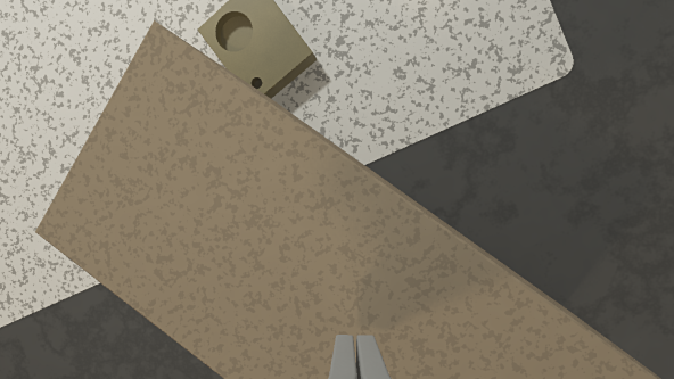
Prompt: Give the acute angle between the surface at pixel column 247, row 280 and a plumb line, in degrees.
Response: 90°

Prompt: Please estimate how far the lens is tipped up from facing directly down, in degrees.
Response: 7°

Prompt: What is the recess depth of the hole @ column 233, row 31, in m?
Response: 0.010 m

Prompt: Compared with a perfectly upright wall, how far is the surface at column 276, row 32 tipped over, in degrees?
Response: 90°

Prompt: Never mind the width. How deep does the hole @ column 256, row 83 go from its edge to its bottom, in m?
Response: 0.008 m

